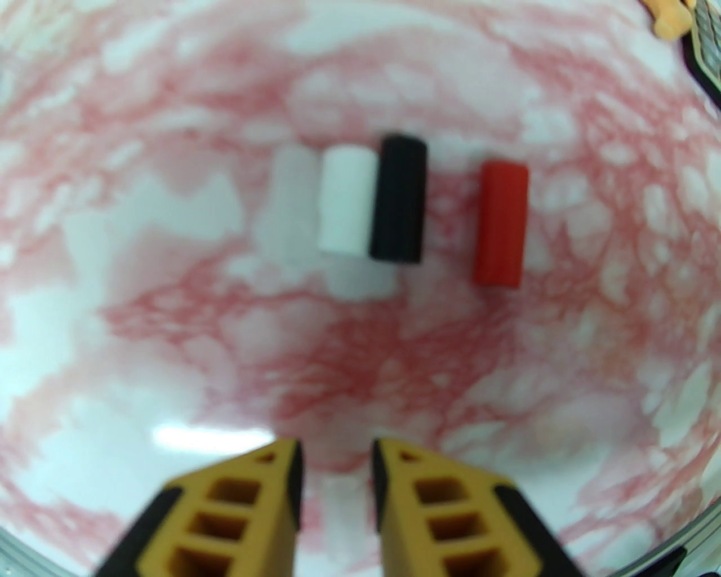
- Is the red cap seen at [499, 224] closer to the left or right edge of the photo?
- Right
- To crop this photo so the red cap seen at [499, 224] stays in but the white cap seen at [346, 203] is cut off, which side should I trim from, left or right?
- Left
